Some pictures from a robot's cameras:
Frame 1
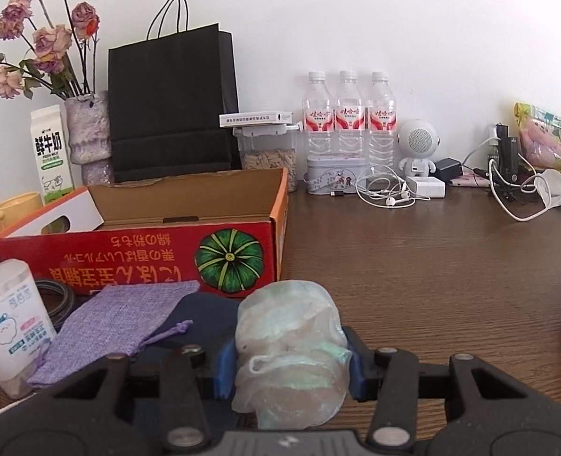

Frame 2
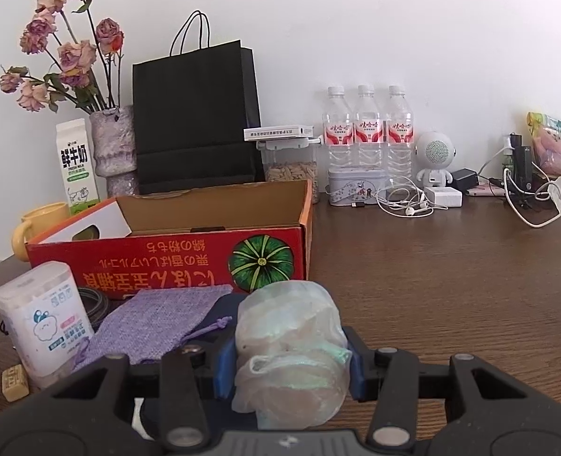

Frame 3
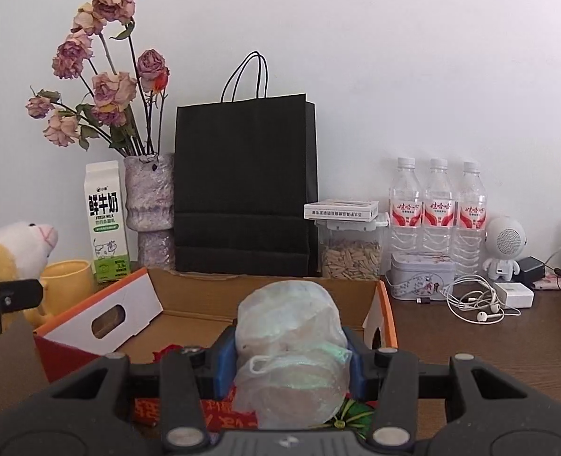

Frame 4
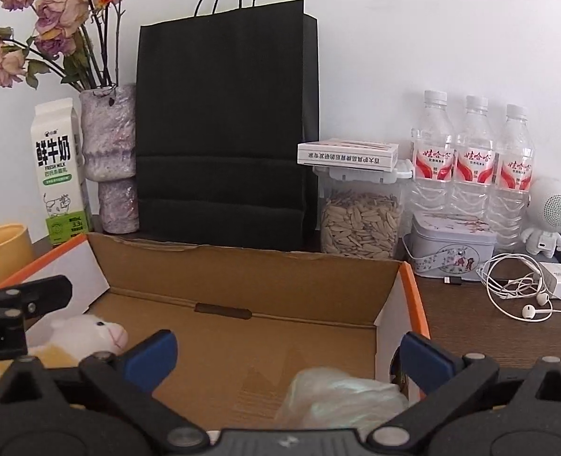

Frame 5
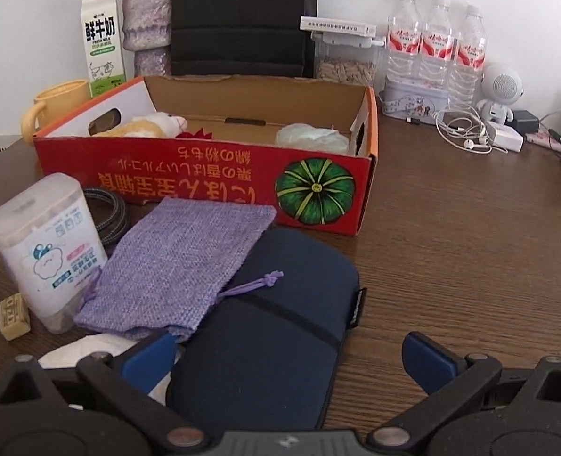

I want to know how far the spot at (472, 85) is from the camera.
0.538 m
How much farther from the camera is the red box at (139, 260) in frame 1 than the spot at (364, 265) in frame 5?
0.042 m
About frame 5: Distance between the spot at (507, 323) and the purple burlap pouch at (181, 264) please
0.228 m
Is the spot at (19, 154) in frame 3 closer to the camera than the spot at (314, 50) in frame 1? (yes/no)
no
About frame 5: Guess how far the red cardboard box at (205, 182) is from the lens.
0.275 m
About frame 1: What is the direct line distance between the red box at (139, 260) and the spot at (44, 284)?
0.121 m
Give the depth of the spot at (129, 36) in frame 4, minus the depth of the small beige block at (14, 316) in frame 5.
0.344 m
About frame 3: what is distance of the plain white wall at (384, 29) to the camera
0.584 m
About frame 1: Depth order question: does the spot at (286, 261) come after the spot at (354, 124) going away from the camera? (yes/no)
no
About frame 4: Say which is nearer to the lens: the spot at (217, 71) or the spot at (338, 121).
the spot at (217, 71)
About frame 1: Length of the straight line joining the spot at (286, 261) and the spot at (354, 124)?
0.387 m
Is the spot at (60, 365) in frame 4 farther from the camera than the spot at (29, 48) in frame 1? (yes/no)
no
